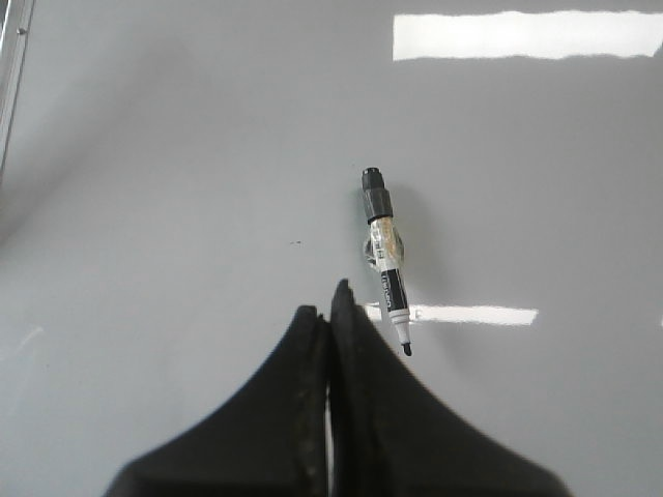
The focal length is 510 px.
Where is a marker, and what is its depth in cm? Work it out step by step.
Position in the image: (378, 209)
Edges: (369, 168), (409, 355)
Apparent span = sqrt((409 - 369)^2 + (355 - 168)^2) = 191 px
Real span ≈ 13.8 cm
Distance from the camera = focal length * real span / apparent span = 510 * 13.8 / 191 = 36.8 cm
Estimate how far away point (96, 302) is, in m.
0.37
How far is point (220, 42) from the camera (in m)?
0.42
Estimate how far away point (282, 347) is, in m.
0.10
